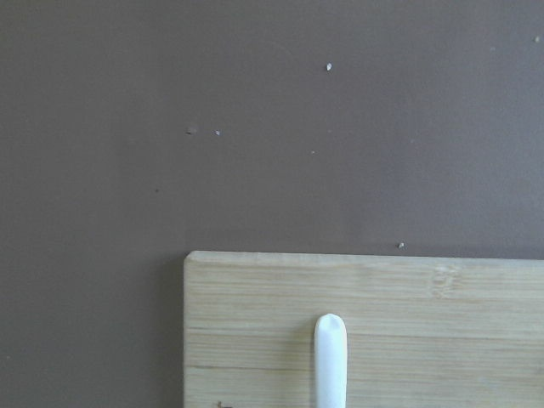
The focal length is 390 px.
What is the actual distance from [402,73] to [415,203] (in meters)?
0.074

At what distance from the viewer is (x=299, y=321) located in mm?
221

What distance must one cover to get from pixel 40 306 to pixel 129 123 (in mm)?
126

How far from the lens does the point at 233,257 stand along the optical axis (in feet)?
0.725

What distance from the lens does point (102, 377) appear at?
245 millimetres

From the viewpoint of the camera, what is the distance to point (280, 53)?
22.0 cm

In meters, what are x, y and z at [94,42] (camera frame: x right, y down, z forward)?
(-0.101, -0.091, 0.222)

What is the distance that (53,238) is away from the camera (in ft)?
0.774

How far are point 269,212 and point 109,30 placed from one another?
0.451 ft

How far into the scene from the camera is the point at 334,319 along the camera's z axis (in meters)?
0.216

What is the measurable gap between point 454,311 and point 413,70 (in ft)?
0.448

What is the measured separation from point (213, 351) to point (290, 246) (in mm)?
74

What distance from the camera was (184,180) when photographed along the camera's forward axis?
9.06 inches

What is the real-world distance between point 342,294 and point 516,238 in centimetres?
10.8

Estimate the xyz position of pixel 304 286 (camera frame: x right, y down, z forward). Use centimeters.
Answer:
(1.8, 4.6, 21.9)

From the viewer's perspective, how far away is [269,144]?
0.227 metres

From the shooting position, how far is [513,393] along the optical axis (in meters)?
0.223

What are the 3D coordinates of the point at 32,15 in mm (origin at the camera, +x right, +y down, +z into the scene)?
(-136, -106, 221)
